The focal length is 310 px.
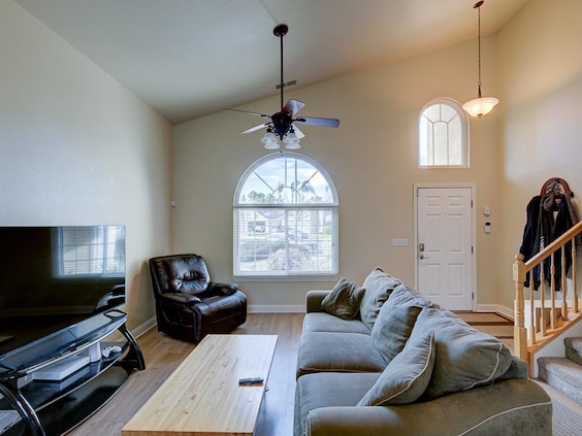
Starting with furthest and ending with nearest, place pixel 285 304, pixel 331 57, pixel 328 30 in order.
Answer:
pixel 285 304 > pixel 331 57 > pixel 328 30

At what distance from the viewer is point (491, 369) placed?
4.41ft

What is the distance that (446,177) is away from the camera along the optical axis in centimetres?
517

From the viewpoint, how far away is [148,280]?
4538 millimetres

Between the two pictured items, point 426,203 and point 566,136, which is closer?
point 566,136

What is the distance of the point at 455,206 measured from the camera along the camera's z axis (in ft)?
16.9

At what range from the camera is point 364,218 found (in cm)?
517

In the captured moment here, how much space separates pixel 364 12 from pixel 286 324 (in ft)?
13.5

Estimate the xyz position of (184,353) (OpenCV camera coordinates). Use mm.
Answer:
(-1230, 1560, 3613)

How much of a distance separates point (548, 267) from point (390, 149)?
8.84 ft

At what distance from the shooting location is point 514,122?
4800 mm

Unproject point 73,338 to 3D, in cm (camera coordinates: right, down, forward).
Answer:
(-184, 103, 267)

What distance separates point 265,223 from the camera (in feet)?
17.2

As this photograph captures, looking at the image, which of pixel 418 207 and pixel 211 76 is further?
pixel 418 207

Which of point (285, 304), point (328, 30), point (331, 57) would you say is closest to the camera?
point (328, 30)

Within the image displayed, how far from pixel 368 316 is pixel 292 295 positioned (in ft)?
8.15

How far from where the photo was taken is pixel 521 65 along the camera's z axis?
4667mm

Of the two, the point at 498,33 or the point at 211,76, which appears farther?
the point at 498,33

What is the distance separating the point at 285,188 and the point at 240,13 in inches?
108

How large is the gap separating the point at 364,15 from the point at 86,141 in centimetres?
337

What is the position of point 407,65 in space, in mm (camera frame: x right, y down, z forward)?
(1948, -2557, 5207)

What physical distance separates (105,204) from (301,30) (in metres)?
2.97

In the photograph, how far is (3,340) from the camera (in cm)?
200
